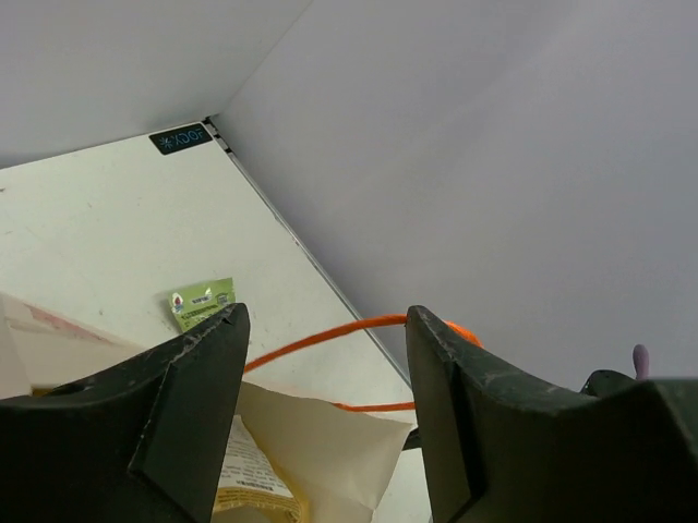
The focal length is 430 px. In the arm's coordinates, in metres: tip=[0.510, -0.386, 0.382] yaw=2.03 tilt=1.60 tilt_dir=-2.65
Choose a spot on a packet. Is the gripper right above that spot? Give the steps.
Packet: pixel (197, 302)
Spot straight below the gripper: (41, 496)
Offset right in the picture ≈ 0.072 m
Offset up in the picture ≈ 0.219 m
Picture right, in the arm's axes = (cos(yaw), sin(yaw)) = (cos(2.03), sin(2.03)) = (-0.443, 0.896)
Picture up, in the arm's axes = (-sin(yaw), cos(yaw)) = (-0.896, -0.443)
Move = offset right × picture right + offset up × picture up = 0.072 × (-0.443, 0.896) + 0.219 × (-0.896, -0.443) = (-0.228, -0.033) m
New position = tip + move = (0.510, -0.386) + (-0.228, -0.033) = (0.282, -0.419) m
Length of the move = √((-0.228)² + (-0.033)²) = 0.230 m
Lined up (within 0.02 m)? 0.230 ≥ 0.02, so no
